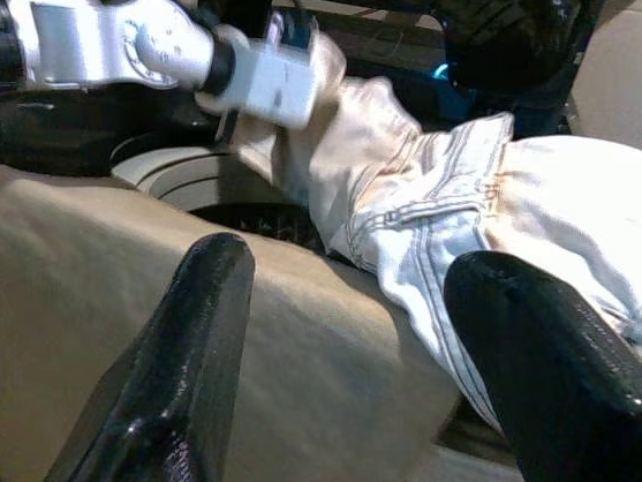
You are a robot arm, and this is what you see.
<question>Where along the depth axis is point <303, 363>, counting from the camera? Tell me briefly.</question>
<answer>0.283 metres.</answer>
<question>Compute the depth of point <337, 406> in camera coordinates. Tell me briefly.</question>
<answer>Somewhere near 0.283 metres.</answer>
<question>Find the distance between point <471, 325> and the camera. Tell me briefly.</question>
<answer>0.095 metres, roughly.</answer>
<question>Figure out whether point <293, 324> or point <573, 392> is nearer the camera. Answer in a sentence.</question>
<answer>That would be point <573, 392>.</answer>
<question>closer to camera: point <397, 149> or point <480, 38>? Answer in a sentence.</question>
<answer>That's point <397, 149>.</answer>
